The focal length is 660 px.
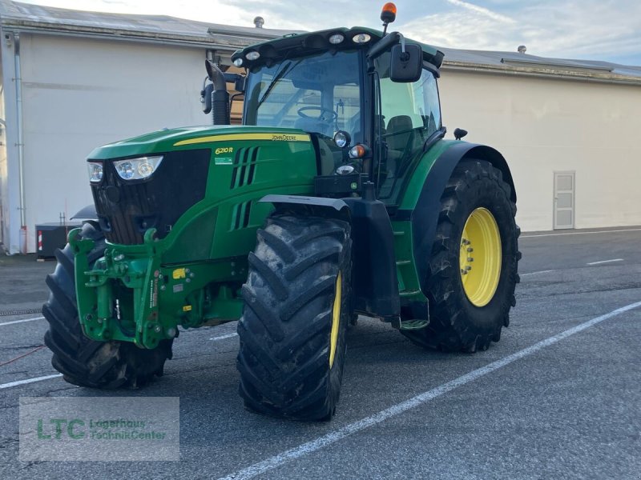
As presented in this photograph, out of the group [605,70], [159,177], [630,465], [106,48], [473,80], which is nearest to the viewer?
[630,465]

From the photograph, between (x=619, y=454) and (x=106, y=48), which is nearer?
(x=619, y=454)

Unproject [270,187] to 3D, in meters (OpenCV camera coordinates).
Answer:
(-0.34, -0.36, 4.51)

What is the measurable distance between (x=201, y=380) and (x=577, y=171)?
64.5 feet

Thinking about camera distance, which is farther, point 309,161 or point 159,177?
point 309,161

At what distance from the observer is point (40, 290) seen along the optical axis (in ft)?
32.7

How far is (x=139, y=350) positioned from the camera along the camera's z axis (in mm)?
4688

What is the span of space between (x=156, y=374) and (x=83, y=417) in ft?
2.70

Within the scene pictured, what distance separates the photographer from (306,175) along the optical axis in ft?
15.7

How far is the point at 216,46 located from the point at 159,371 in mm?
11828

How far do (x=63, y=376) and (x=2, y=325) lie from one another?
312 centimetres

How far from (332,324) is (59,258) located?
203 centimetres

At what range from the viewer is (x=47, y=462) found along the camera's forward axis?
3.50 metres

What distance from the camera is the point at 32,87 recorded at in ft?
45.6

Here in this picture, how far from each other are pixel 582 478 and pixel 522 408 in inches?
39.4

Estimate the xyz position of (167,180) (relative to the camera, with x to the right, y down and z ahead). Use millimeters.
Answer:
(-944, -367, 4062)

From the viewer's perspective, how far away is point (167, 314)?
412 centimetres

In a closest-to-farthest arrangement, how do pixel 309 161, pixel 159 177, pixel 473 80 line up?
pixel 159 177, pixel 309 161, pixel 473 80

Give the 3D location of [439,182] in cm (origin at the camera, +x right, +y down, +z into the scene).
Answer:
(96, -46, 531)

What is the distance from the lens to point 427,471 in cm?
334

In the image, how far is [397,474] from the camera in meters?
3.31

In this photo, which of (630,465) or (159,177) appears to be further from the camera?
(159,177)

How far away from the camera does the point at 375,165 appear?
16.7 feet
